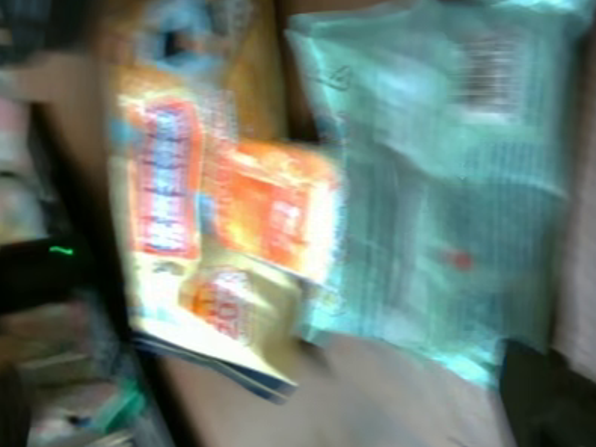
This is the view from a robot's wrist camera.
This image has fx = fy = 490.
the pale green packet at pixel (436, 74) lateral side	Right.
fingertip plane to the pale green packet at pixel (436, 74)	4in.
